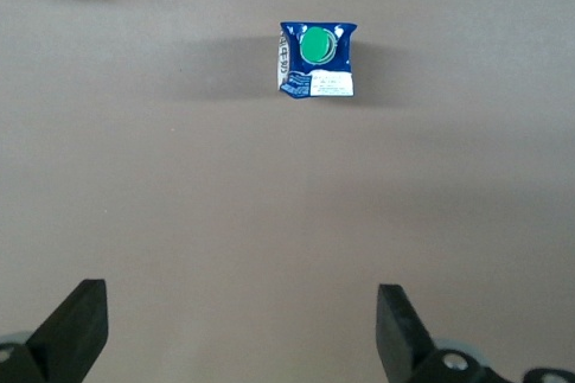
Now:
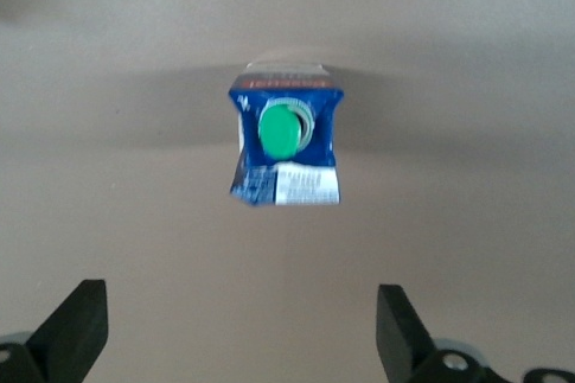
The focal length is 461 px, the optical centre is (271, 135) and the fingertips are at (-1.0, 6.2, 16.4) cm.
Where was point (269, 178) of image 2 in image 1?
[306, 80]
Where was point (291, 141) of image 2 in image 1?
[322, 51]
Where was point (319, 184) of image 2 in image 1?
[340, 84]
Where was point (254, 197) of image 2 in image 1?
[296, 91]
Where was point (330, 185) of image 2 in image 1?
[347, 85]
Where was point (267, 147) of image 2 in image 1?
[306, 56]
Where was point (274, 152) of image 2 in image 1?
[311, 59]
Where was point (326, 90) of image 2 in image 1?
[345, 24]
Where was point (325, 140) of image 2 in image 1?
[344, 57]
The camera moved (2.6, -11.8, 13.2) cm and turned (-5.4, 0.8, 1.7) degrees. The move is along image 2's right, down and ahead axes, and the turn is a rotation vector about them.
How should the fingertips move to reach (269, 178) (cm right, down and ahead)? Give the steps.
In image 1: (306, 80)
Lens distortion: small
With the camera's turn undone = (306, 80) rotated by (5.4, -0.8, -1.7) degrees = (298, 34)
Shift in y = 34 − 178 = -144 px
Pixels from centre = 34 − 135 = -101 px
Depth = (focal length × move down − pixels from centre × move ahead) / shift = (461 × (-11.8) − (-101) × 13.2) / (-144) = (-5439.8 − (-1333.2)) / (-144) = -4106.6 / (-144) = 28.5 cm
Right of the camera = (x − centre x) × depth / focal length = (269 − 271) × 28.5 / 461 = -0.1 cm
Down from the camera = (y − centre y) × depth / focal length = (178 − 135) × 28.5 / 461 = 2.7 cm
From the fingertips = (right, down, depth) − fingertips = (-0.1, 2.7, 28.5) − (-1.0, 6.2, 16.4) = (0.9, -3.5, 12.1) cm
Between the fingers? no
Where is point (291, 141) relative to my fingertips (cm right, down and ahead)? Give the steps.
In image 1: (322, 51)
Lens distortion: small
With the camera's turn undone = (322, 51) rotated by (5.4, -0.8, -1.7) degrees = (313, 4)
Shift in y = 4 − 141 = -137 px
Pixels from centre = 4 − 135 = -131 px
Depth = (focal length × move down − pixels from centre × move ahead) / shift = (461 × (-11.8) − (-131) × 13.2) / (-137) = (-5439.8 − (-1729.2)) / (-137) = -3710.6 / (-137) = 27.1 cm
Right of the camera = (x − centre x) × depth / focal length = (291 − 271) × 27.1 / 461 = 1.2 cm
Down from the camera = (y − centre y) × depth / focal length = (141 − 135) × 27.1 / 461 = 0.4 cm
From the fingertips = (right, down, depth) − fingertips = (1.2, 0.4, 27.1) − (-1.0, 6.2, 16.4) = (2.2, -5.8, 10.7) cm
Between the fingers? no
